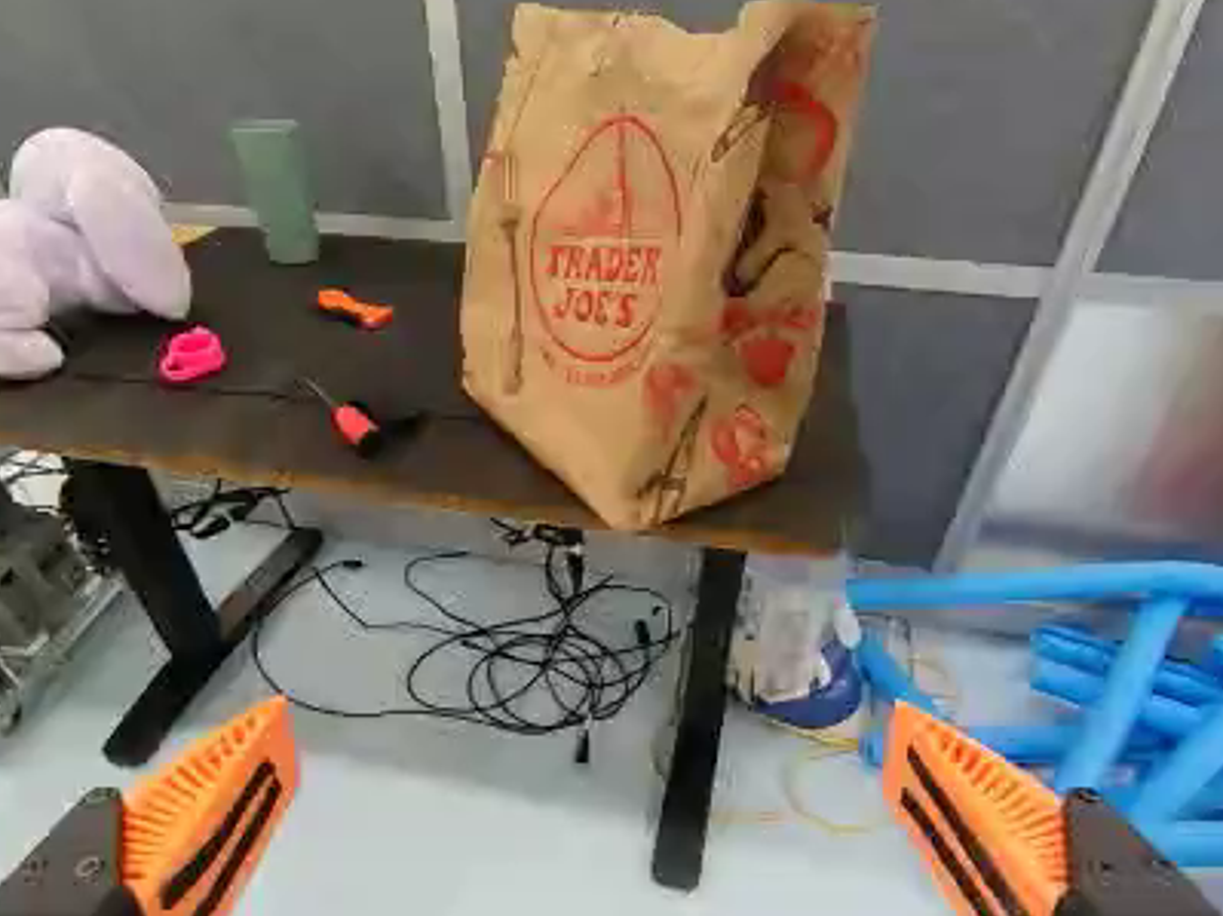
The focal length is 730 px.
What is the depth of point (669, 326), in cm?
49.1
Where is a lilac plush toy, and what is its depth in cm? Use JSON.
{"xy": [44, 258], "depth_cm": 79.6}
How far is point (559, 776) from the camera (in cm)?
115.4
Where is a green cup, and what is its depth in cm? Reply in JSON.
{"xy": [277, 188], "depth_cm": 100.4}
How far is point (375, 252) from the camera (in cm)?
107.8
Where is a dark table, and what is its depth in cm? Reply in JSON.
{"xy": [277, 359], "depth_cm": 80.9}
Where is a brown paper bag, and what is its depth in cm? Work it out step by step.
Position in the image: (642, 268)
Endpoints: (606, 524), (684, 27)
Apparent span = √((684 − 606)² + (524 − 27)²) = 503 px
Actual span ≈ 34.7 cm
Distance = focal length × actual span / apparent span = 730 × 34.7 / 503 = 50.4 cm
